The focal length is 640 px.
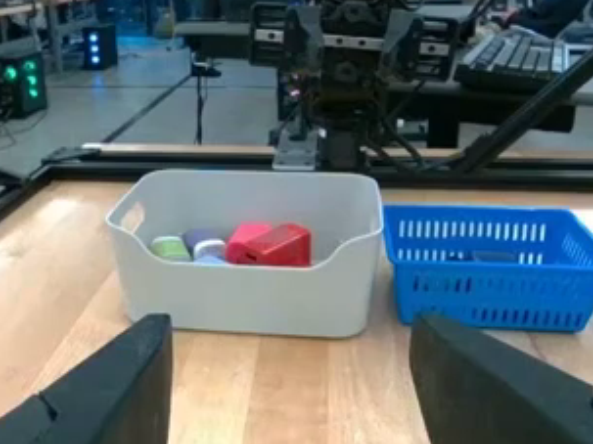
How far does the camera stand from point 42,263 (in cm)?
55.5

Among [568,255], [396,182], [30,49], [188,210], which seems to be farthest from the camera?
[30,49]

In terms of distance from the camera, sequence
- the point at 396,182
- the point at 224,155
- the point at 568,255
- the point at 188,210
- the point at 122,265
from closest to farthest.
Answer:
1. the point at 122,265
2. the point at 568,255
3. the point at 188,210
4. the point at 396,182
5. the point at 224,155

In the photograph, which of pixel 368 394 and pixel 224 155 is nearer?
pixel 368 394

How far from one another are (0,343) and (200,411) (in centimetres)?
16.8

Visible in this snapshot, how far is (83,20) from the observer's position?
5.045 meters

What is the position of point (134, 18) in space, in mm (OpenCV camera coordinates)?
(-1322, -1651, 5021)

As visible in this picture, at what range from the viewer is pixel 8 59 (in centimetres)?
431.1

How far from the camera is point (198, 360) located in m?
0.423

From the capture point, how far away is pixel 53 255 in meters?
0.573

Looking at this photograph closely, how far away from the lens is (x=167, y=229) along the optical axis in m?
0.550

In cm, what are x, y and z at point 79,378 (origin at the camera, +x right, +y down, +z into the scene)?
(-2.7, 2.0, 7.6)

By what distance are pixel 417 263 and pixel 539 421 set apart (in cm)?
37.3

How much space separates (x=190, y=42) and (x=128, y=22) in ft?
13.670

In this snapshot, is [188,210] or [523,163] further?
[523,163]

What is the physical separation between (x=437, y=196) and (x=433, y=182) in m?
0.035

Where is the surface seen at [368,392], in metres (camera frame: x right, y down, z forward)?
(0.043, 0.105, 0.398)

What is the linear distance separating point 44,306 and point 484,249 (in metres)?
0.362

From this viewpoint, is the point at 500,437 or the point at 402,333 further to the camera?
the point at 402,333

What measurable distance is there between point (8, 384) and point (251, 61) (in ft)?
1.133

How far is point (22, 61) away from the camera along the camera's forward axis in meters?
4.374

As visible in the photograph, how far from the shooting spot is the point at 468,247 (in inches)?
21.49

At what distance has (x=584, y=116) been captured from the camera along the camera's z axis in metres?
0.991
